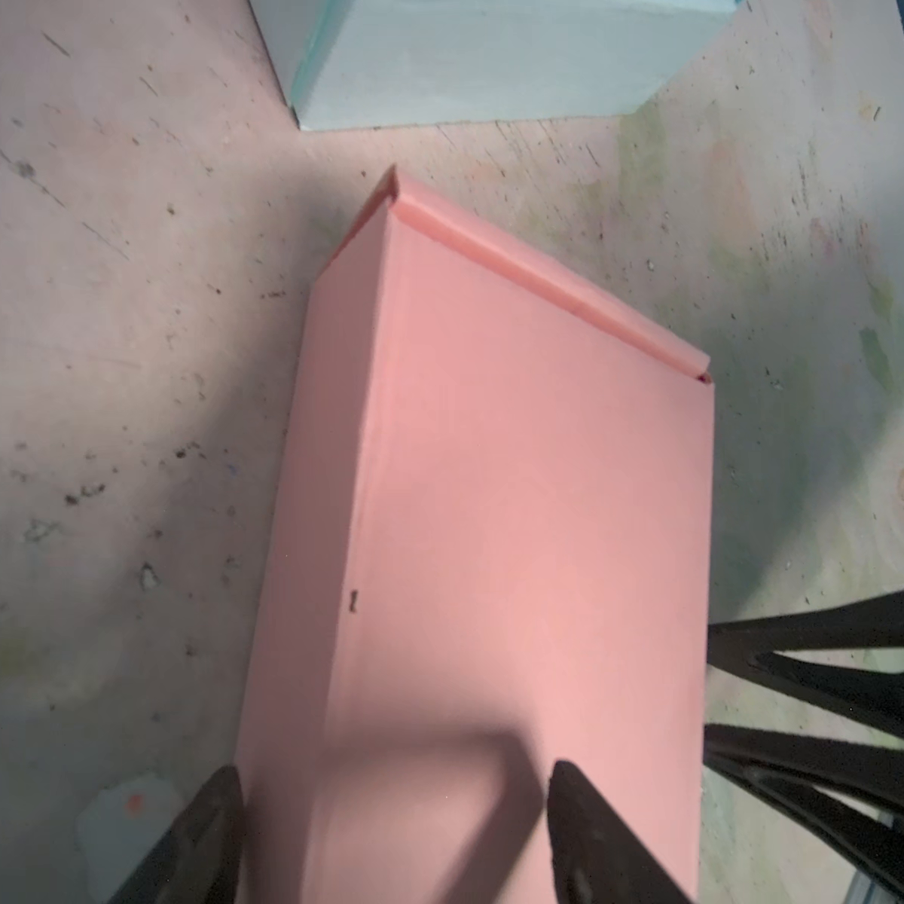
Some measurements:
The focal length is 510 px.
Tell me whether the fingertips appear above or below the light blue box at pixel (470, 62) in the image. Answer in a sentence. The fingertips appear below the light blue box at pixel (470, 62) in the image.
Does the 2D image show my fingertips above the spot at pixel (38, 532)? No.
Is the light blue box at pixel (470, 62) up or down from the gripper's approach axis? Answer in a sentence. To aim directly at the light blue box at pixel (470, 62), the end effector must shift, in its own frame, up.
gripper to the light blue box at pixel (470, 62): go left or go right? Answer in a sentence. To line up with the light blue box at pixel (470, 62), the gripper must shift right.
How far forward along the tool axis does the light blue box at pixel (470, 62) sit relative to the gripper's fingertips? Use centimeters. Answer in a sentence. The approach depth from the fingertips to the light blue box at pixel (470, 62) is about 10.2 cm.
